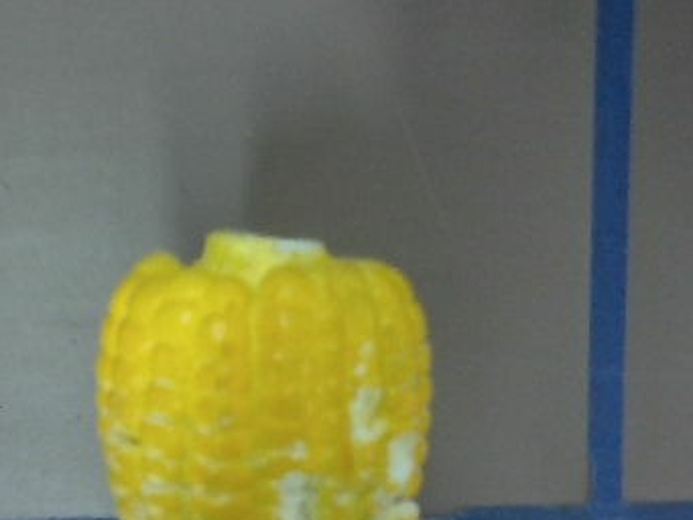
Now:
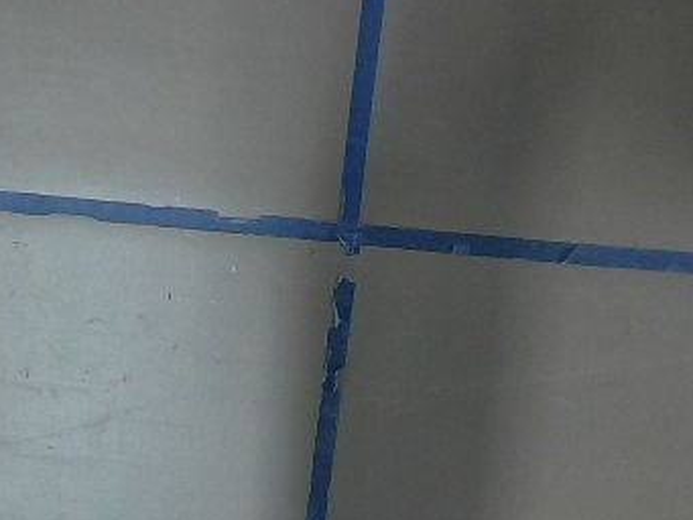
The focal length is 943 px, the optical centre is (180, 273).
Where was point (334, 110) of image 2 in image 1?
[559, 329]
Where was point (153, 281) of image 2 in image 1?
out of view
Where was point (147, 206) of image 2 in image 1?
hidden
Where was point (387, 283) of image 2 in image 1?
out of view
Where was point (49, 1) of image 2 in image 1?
[69, 213]
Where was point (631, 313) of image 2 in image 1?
out of view
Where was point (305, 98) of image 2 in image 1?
[510, 315]
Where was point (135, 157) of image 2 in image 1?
hidden
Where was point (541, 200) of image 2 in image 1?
out of view
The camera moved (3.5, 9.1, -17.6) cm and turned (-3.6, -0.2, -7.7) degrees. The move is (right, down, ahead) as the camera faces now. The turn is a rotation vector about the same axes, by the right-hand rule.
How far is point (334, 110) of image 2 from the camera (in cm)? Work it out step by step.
Same point in image 1: (559, 329)
Lens distortion: small
Without the rotation = (559, 329) rotated by (3.6, 0.2, 7.7) degrees = (555, 320)
Parallax in x = 555 - 334 = 221 px
Pixels from centre = 555 - 180 = 375 px
Depth = (focal length × move right - pixels from centre × move ahead) / parallax = (943 × 3.5 - 375 × (-17.6)) / 221 = (3300.5 - (-6600)) / 221 = 9900.5 / 221 = 44.8 cm
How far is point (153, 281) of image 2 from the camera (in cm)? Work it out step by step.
Same point in image 1: out of view, so can't triangulate
Depth ≈ 47.0 cm
